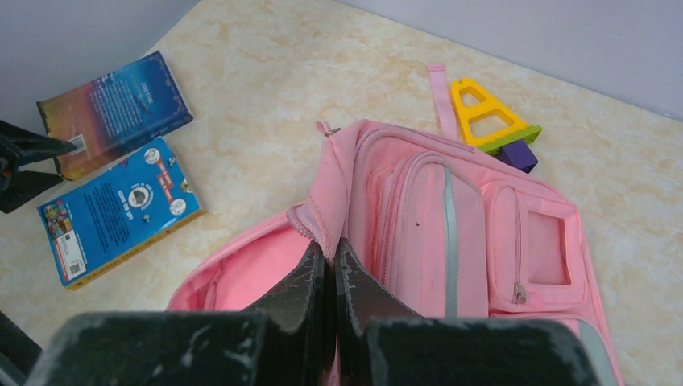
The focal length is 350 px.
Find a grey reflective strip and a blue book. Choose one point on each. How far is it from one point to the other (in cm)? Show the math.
Grey reflective strip: pixel (601, 355), depth ≈ 35.5 cm
Blue book: pixel (105, 220), depth ≈ 47.2 cm
Offset across the image ≈ 60.5 cm
Depth offset = 47.2 − 35.5 = 11.7 cm
Distance = √(offset across the image² + depth offset²) = √(60.5² + 11.7²) = 61.6 cm
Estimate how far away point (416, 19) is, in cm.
58.8
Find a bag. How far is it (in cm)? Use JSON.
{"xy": [503, 223], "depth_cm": 38.0}
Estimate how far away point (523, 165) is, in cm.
44.6
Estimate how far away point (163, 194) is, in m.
0.480
